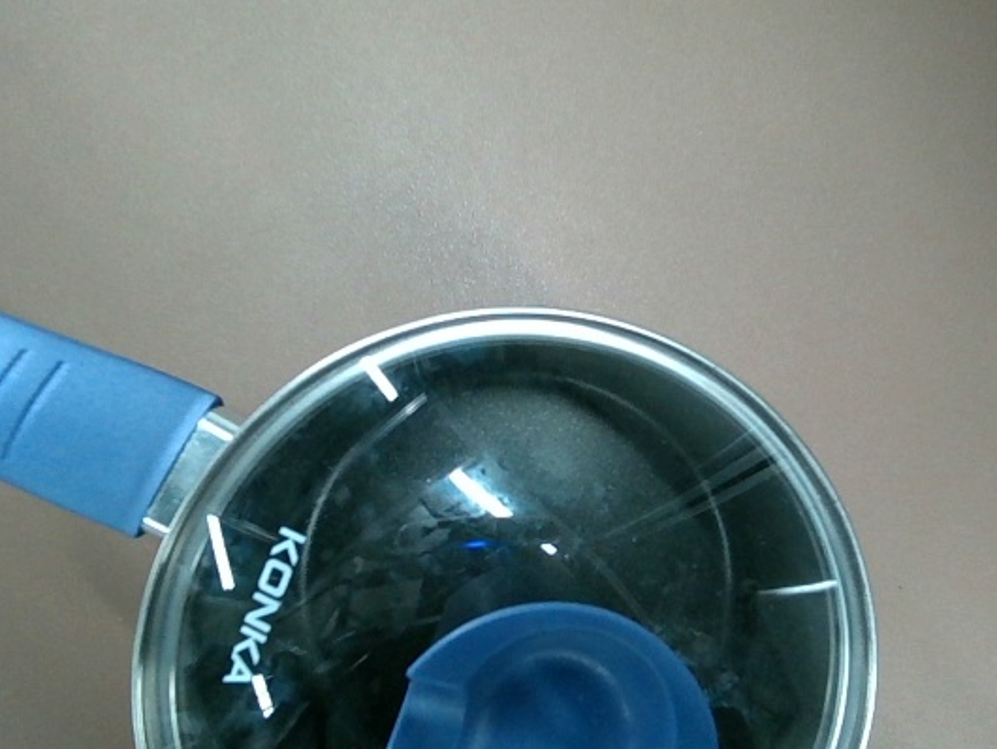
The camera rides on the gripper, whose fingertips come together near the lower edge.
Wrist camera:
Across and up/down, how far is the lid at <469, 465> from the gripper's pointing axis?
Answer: left by 0.012 meters; up by 0.056 meters
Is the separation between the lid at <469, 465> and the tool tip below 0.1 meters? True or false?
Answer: true
